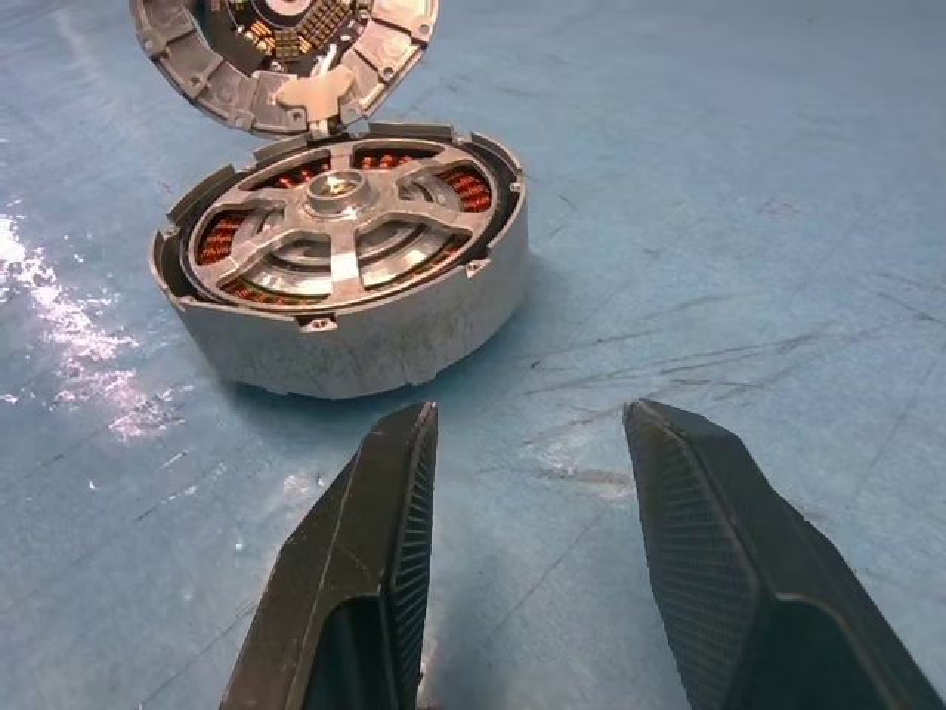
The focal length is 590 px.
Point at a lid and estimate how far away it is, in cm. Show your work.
Location: (271, 67)
Opposite edges: (158, 68), (410, 68)
Span in pixels = 410 - 158 = 252 px
Actual span ~ 7.6 cm
Depth = focal length * actual span / span in pixels = 590 * 7.6 / 252 = 17.8 cm
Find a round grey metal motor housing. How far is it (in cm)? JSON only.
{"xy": [395, 303], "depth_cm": 11.8}
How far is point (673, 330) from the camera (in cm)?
15.8
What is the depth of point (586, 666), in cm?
10.2
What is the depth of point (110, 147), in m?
0.274
